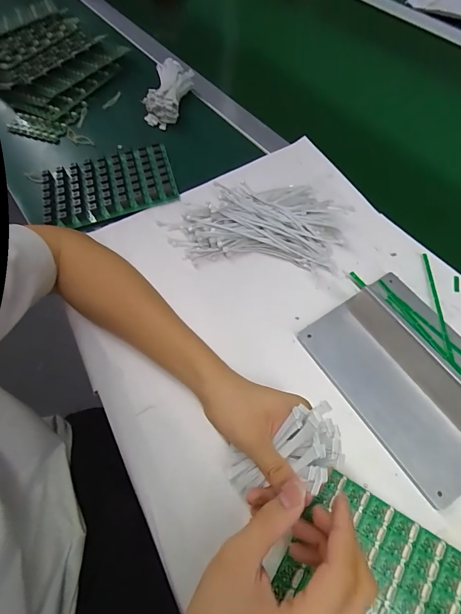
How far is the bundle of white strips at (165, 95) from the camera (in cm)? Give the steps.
Opposite edges: (178, 61), (151, 126)
Physical size ≈ 11.2 cm
Size in pixels = sqrt((178 - 151)^2 + (126 - 61)^2) = 70 px
Focal length ≈ 340 px
Distance = focal length * physical size / size in pixels = 340 * 11.2 / 70 = 54.4 cm
